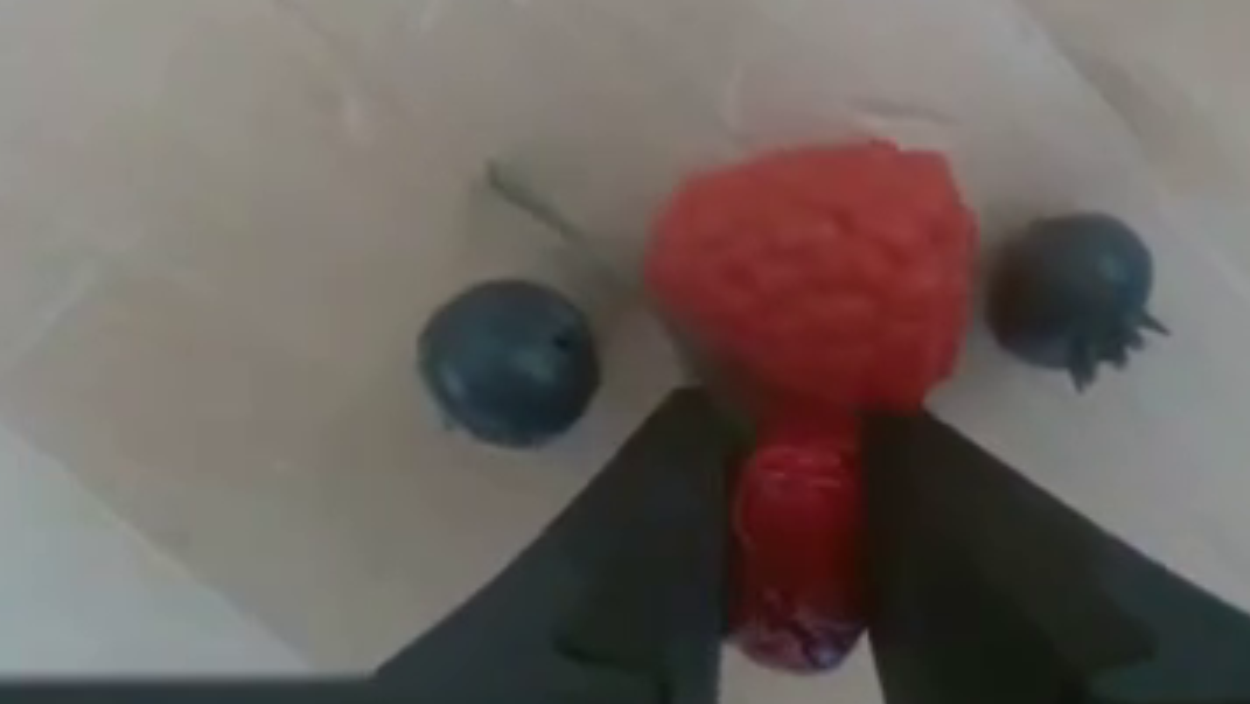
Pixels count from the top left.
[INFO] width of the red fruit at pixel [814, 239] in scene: 27 millimetres
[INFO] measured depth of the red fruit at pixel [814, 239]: 92 millimetres
